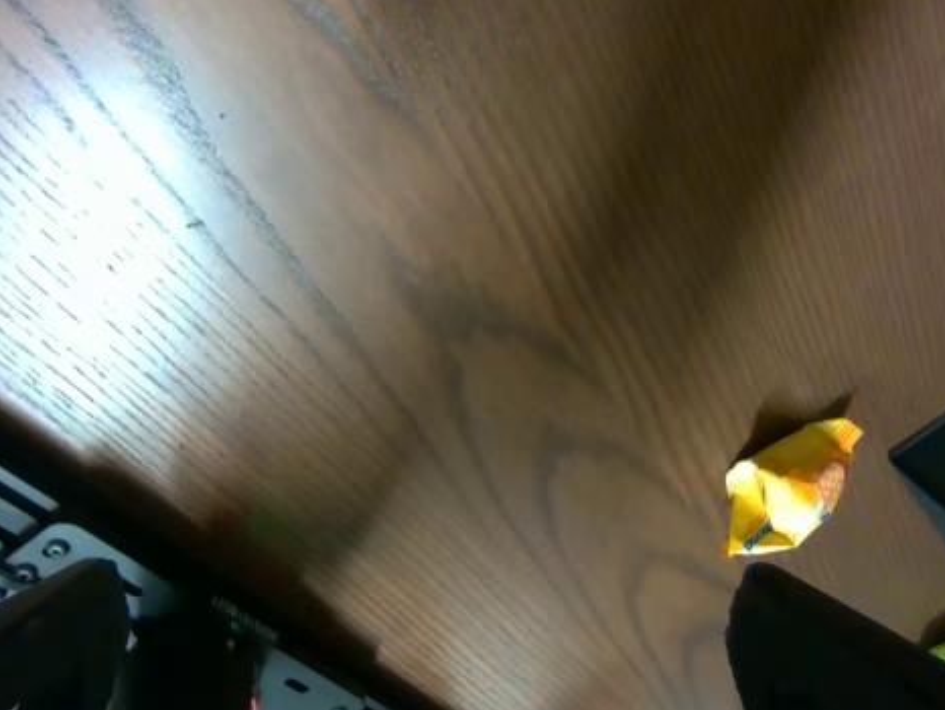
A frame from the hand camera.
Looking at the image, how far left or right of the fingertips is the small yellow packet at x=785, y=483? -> The lateral shift required before the jaws line up with the small yellow packet at x=785, y=483 is 0.181 m right.
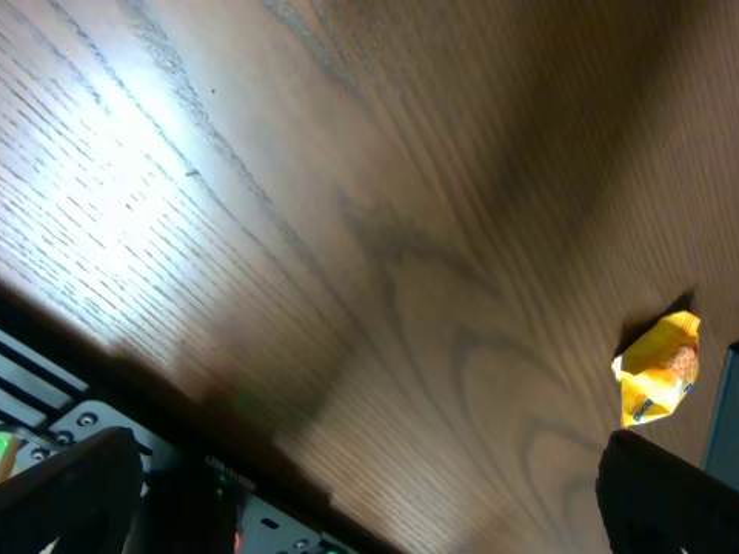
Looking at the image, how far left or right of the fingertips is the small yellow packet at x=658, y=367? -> The lateral shift required before the jaws line up with the small yellow packet at x=658, y=367 is 0.183 m right.
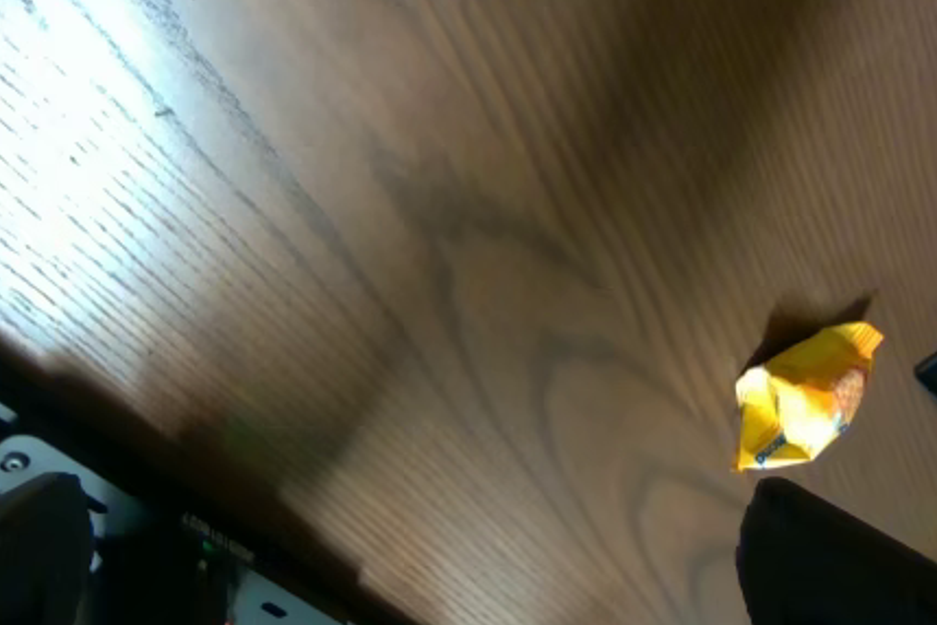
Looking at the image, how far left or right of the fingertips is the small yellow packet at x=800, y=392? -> The lateral shift required before the jaws line up with the small yellow packet at x=800, y=392 is 0.181 m right.
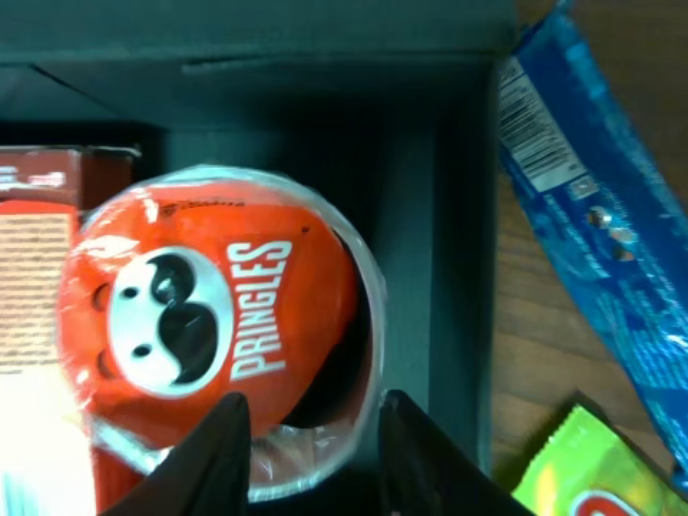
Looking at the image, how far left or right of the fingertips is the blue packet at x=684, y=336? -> The lateral shift required before the jaws line up with the blue packet at x=684, y=336 is 0.122 m right.
